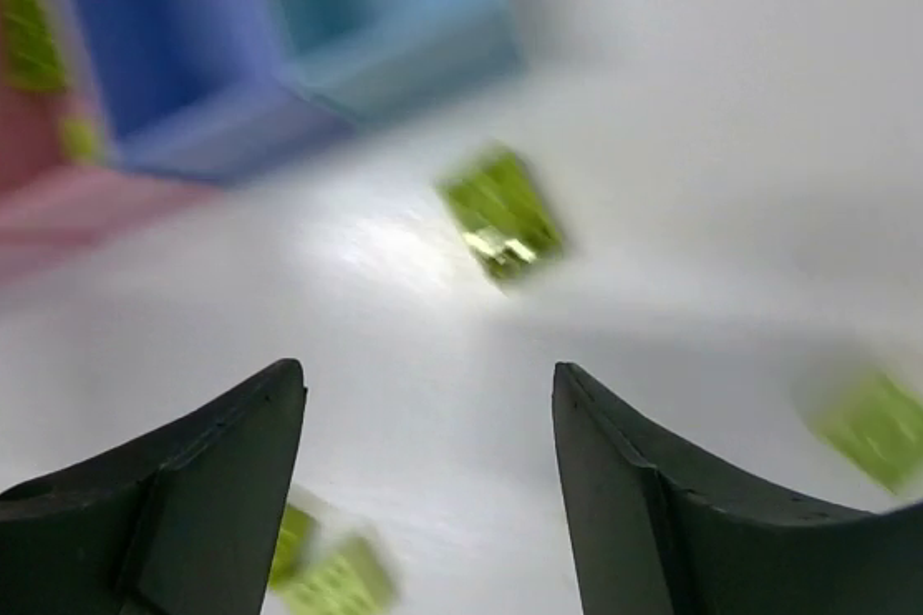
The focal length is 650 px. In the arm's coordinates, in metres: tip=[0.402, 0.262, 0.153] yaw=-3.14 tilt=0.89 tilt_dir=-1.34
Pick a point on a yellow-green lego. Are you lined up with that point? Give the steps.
Yellow-green lego: pixel (342, 592)
Spot straight below the gripper: (519, 336)
Error right in the image ≈ -0.073 m
Error up in the image ≈ -0.110 m
Image right, in the arm's axes = (cos(yaw), sin(yaw)) = (cos(-3.14), sin(-3.14)) = (-1.000, -0.002)
Image up, in the arm's axes = (-sin(yaw), cos(yaw)) = (0.002, -1.000)
Move = error right × image right + error up × image up = -0.073 × (-1.000, -0.002) + (-0.110) × (0.002, -1.000) = (0.073, 0.110) m
Goal = tip + move = (0.402, 0.262) + (0.073, 0.110) = (0.475, 0.372) m
Distance to move = √(0.073² + 0.110²) = 0.132 m
Lined up (within 0.02 m)? 0.132 ≥ 0.02, so no
